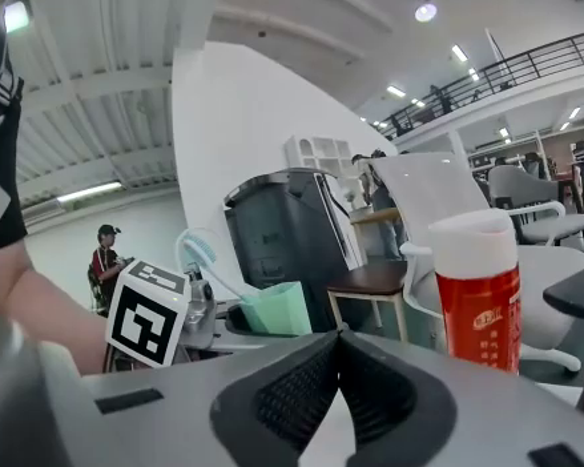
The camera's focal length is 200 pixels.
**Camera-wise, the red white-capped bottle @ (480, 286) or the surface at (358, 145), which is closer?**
The red white-capped bottle @ (480, 286) is nearer the lens.

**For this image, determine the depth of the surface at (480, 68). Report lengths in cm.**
267.3 cm.

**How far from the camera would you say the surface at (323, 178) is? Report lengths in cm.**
It's roughly 121.4 cm from the lens.

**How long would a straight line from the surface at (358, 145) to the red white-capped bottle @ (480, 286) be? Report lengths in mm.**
It's about 3605 mm.

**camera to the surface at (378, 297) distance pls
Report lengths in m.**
Maybe 0.673 m.

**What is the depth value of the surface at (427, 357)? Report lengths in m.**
0.058 m from the camera.

